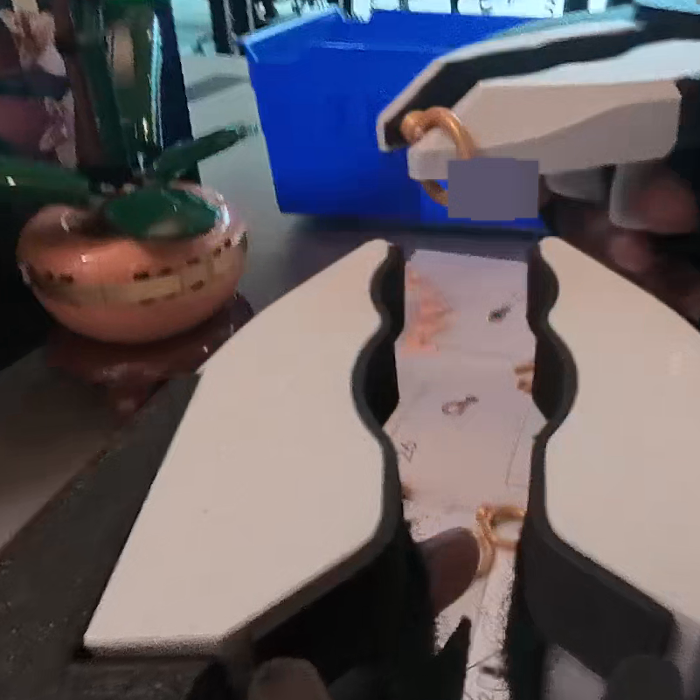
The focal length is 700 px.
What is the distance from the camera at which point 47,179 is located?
252 mm

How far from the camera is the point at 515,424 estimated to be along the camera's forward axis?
275 millimetres

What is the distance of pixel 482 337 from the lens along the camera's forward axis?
12.96 inches

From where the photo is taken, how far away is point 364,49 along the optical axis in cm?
36.6

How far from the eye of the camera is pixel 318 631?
0.236 feet

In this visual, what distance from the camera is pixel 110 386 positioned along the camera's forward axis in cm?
28.8

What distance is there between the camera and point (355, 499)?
79mm
